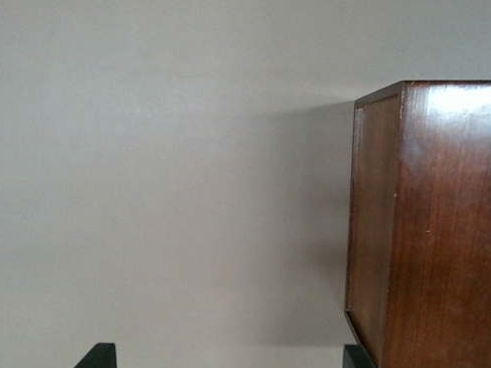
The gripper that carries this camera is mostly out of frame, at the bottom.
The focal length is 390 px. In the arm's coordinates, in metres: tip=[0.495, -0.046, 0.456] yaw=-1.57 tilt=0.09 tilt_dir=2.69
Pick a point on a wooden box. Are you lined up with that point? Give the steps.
Wooden box: pixel (456, 286)
Spot straight below the gripper: (258, 210)
Gap right in the image ≈ 0.220 m
Gap up in the image ≈ -0.056 m
Image right, in the arm's axes = (cos(yaw), sin(yaw)) = (cos(-1.57), sin(-1.57)) = (0.001, -1.000)
Image up, in the arm's axes = (-sin(yaw), cos(yaw)) = (1.000, 0.001)
Move = gap right × image right + gap up × image up = 0.220 × (0.001, -1.000) + (-0.056) × (1.000, 0.001) = (-0.056, -0.220) m
Target = tip + move = (0.495, -0.046) + (-0.056, -0.220) = (0.439, -0.266) m
Distance to move = √((-0.056)² + (-0.220)²) = 0.227 m
Lined up (within 0.02 m)? 0.227 ≥ 0.02, so no
